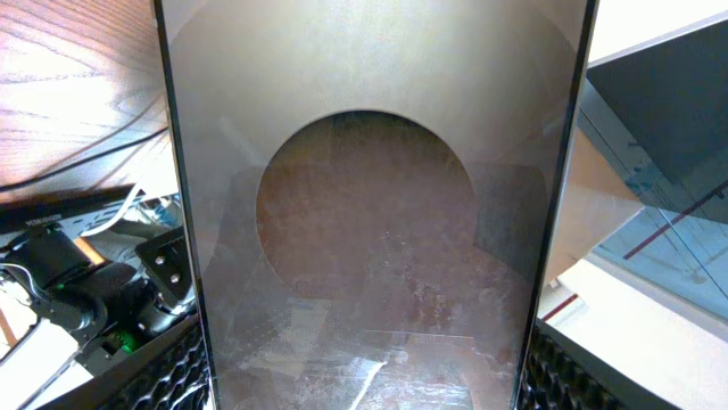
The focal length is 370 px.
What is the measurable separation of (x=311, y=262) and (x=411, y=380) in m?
0.040

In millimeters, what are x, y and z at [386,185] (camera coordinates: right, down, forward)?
(4, -4, 77)

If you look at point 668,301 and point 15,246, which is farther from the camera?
point 668,301

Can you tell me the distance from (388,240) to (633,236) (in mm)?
3314

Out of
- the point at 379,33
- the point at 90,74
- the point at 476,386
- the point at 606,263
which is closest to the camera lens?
the point at 379,33

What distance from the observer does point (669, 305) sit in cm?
158.7

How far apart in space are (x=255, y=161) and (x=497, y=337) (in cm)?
6.8

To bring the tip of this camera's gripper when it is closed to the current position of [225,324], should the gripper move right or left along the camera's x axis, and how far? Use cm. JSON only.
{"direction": "left", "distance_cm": 3.2}

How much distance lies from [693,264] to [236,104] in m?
3.127

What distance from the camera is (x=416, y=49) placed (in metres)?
0.069

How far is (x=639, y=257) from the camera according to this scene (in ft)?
8.479

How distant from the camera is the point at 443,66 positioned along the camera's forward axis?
70 mm

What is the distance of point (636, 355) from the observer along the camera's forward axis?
210.4cm

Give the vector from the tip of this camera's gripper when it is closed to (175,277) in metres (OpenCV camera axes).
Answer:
(-0.165, 0.029, 0.225)

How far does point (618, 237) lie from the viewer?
2793 mm

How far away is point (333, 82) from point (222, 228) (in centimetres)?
3.9

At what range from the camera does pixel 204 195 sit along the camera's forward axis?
7.7 cm

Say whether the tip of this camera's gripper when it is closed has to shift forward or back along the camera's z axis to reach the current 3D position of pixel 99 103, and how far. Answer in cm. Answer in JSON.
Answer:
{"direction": "forward", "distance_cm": 26.6}

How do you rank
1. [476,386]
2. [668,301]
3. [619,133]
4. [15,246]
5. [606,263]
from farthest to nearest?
[606,263]
[668,301]
[619,133]
[15,246]
[476,386]

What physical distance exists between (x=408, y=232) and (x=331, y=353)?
0.036m

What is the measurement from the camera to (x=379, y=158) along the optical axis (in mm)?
76

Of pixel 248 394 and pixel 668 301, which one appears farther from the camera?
pixel 668 301

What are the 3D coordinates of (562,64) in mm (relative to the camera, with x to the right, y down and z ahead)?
(37, -26, 69)

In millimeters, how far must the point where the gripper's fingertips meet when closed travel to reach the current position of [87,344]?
430

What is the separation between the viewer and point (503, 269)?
0.082m

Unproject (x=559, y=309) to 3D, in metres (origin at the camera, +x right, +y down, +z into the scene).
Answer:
(1.432, 0.771, 2.735)

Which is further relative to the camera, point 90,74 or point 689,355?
point 689,355
